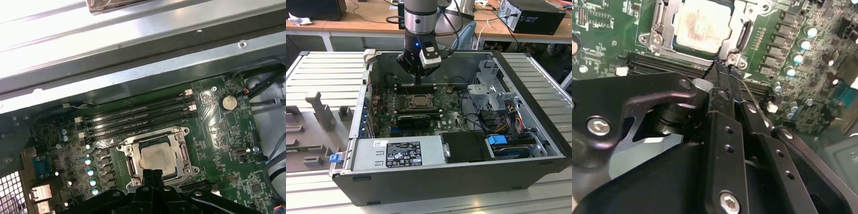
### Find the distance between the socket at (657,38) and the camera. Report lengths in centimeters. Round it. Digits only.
22

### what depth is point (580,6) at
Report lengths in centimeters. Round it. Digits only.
21

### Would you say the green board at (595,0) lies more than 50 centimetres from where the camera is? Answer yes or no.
no

